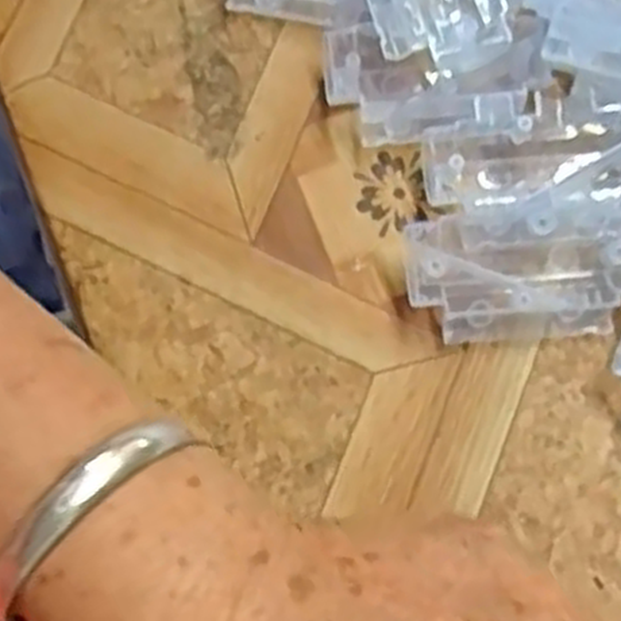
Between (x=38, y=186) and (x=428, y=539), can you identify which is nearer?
(x=428, y=539)

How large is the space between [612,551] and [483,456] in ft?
0.149

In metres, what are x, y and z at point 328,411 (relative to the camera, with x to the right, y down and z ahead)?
(0.006, 0.031, 0.301)

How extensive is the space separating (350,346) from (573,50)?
4.39 inches

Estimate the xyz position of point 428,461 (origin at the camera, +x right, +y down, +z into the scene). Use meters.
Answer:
(0.035, 0.045, 0.295)

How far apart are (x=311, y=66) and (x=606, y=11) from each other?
0.305 feet

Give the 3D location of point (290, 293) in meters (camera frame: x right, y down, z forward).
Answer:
(-0.006, -0.005, 0.312)

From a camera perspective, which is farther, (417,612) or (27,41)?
(27,41)

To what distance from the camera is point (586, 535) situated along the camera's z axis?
288 millimetres

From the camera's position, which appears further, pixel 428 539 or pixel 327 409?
pixel 327 409

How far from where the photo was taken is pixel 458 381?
302 mm

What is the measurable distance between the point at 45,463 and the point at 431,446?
0.427 ft

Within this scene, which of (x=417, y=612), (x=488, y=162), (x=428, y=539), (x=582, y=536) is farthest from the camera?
(x=488, y=162)

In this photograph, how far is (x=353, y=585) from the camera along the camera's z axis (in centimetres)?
20.9

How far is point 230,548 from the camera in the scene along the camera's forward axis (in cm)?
20.6

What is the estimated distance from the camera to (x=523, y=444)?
0.968ft

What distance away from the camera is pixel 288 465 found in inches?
11.65

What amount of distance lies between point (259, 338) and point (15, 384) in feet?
0.353

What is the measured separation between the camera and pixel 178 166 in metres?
0.326

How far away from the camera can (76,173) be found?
1.074 ft

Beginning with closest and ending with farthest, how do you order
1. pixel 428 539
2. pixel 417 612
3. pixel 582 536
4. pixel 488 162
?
pixel 417 612 < pixel 428 539 < pixel 582 536 < pixel 488 162

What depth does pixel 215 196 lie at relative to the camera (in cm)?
32.2

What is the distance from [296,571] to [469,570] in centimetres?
4.0
